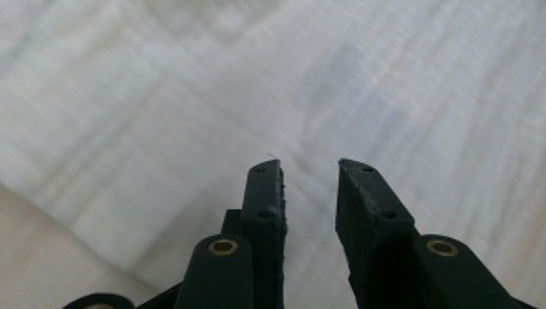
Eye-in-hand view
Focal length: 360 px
range the fabric at column 309, row 92 to pixel column 314, row 166 (cm): 3.5
range to the fabric at column 309, row 92 (cm): 16.1
depth to pixel column 360, row 153 (cm): 15.3
Distance (pixel column 360, row 153, pixel column 402, row 117) (cm): 2.7
depth of pixel column 306, row 133 (cm): 15.4
